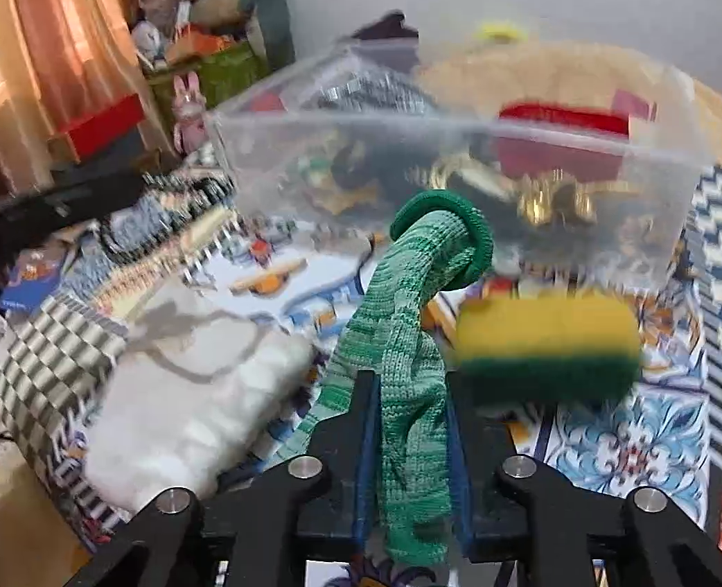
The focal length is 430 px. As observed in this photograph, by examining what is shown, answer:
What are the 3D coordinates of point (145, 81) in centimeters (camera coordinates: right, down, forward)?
(-95.5, -89.4, 151.7)

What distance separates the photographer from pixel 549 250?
18.2 cm

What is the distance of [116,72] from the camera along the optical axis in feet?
4.71

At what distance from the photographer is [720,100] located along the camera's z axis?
1.809ft

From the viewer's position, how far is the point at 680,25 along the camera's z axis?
94.5 centimetres

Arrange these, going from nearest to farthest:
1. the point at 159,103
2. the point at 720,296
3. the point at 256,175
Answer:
the point at 720,296, the point at 256,175, the point at 159,103

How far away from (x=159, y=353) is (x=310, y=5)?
6.000ft

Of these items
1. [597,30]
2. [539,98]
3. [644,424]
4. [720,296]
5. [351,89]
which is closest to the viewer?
[644,424]

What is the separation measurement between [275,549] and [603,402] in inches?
5.11

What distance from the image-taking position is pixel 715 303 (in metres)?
0.15

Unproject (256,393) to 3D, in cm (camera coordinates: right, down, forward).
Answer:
(-4.0, 3.7, 15.4)

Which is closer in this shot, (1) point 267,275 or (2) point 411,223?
(2) point 411,223

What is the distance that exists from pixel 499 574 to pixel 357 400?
0.07 m

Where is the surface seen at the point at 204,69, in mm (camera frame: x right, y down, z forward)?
(-619, -841, 1401)

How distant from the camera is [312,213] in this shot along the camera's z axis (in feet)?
0.81

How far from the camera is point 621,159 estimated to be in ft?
0.43

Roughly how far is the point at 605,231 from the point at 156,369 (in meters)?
0.20

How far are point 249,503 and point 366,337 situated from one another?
59 millimetres

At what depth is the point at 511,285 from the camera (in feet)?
0.62

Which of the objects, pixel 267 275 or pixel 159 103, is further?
pixel 159 103

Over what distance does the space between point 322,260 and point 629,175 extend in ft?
0.52

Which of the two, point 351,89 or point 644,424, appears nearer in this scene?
point 644,424

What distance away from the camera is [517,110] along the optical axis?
0.687 feet
